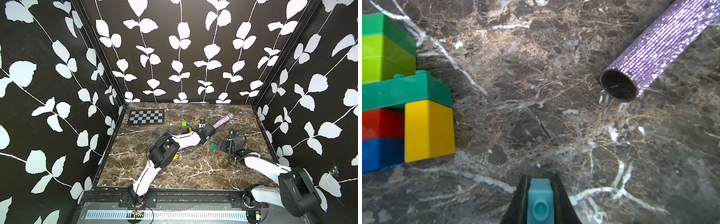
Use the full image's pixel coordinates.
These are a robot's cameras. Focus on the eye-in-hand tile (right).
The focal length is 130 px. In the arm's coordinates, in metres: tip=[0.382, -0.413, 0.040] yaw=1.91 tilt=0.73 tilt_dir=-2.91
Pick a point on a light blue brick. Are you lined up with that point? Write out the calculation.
Light blue brick: pixel (540, 201)
Spot straight below the gripper: (538, 179)
Error right in the picture ≈ -0.001 m
Error up in the picture ≈ -0.006 m
Picture right, in the arm's axes = (cos(yaw), sin(yaw)) = (cos(1.91), sin(1.91)) = (-0.333, 0.943)
Picture up, in the arm's axes = (-sin(yaw), cos(yaw)) = (-0.943, -0.333)
Move = error right * picture right + error up * picture up = -0.001 * (-0.333, 0.943) + (-0.006) * (-0.943, -0.333) = (0.006, 0.001) m
Target = tip + move = (0.382, -0.413) + (0.006, 0.001) = (0.388, -0.412) m
Distance to move = sqrt(0.006^2 + 0.001^2) = 0.006 m
Lined up (within 0.02 m)? 0.006 < 0.02, so yes
